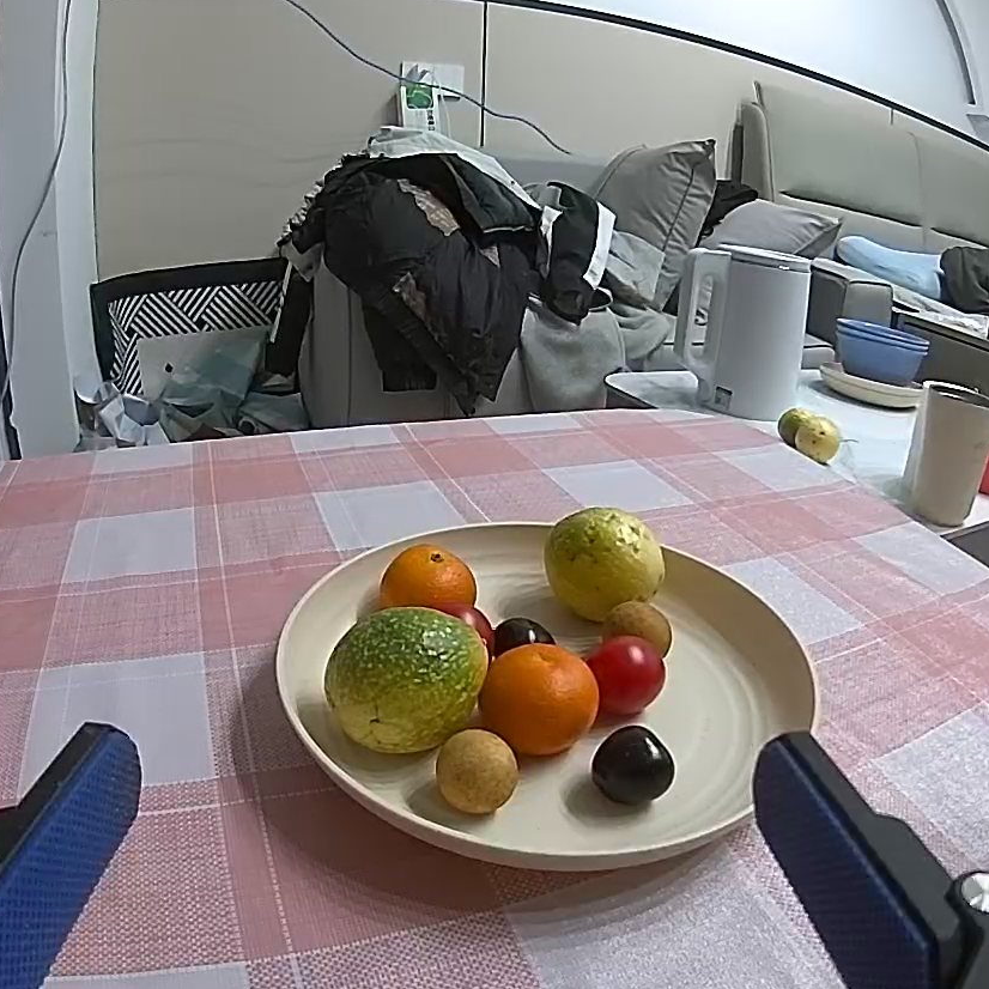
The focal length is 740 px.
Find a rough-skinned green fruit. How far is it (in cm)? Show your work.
Pixel: (407, 672)
Edge pixels: (331, 656), (474, 703)
Size in the image = √((474 - 331)² + (703 - 656)²) = 151 px
Real size ≈ 5.7 cm
Distance = focal length · real size / size in the image = 740 · 5.7 / 151 = 27.9 cm
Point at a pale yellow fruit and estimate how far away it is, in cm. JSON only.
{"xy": [820, 438], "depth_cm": 93.2}
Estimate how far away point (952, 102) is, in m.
2.501
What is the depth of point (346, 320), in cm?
156.2
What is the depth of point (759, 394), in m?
1.096
